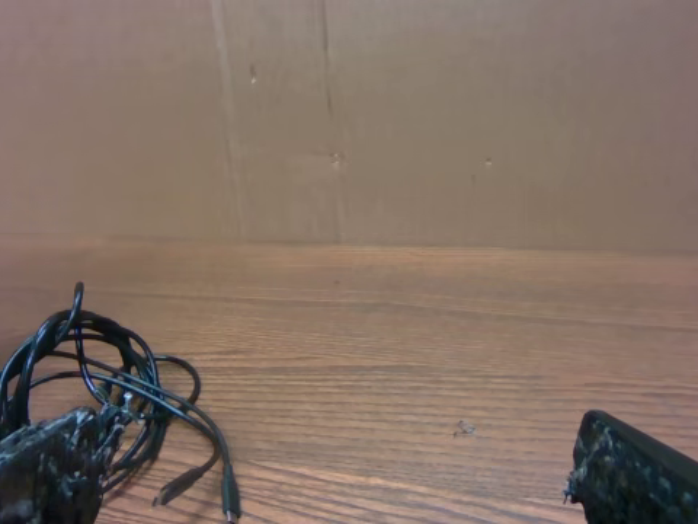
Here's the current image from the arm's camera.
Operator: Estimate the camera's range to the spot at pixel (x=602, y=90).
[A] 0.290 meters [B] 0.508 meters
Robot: B
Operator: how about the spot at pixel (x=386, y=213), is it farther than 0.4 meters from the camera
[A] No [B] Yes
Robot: B
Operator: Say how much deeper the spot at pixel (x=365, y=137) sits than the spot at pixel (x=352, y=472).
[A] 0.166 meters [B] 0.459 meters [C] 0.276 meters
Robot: C
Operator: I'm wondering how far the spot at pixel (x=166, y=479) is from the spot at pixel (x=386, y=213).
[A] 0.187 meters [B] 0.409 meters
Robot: B
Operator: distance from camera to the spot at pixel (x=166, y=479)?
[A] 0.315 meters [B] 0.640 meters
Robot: A
